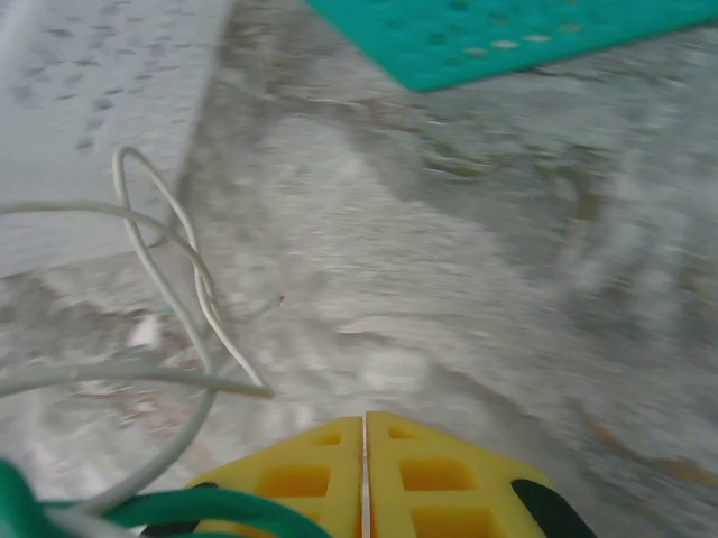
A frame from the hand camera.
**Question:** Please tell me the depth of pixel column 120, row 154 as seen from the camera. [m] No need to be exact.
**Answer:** Roughly 0.28 metres

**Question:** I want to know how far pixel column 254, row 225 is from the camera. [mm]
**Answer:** Roughly 208 millimetres

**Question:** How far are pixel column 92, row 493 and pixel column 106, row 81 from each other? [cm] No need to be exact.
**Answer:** Roughly 30 centimetres

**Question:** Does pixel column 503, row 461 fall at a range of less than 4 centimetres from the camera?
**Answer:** No

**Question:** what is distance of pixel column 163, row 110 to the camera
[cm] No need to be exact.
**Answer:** Roughly 28 centimetres

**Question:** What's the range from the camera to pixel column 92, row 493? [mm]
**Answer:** Roughly 187 millimetres

